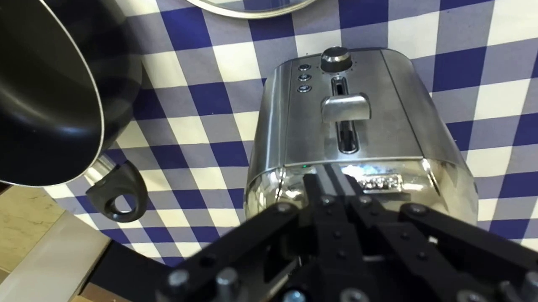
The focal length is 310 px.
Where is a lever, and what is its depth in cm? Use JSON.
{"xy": [345, 108], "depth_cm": 19.8}
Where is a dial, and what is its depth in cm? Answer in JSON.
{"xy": [336, 62], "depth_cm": 25.3}
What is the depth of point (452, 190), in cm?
16.6
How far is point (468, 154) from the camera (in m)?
0.356
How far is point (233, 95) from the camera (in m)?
0.356
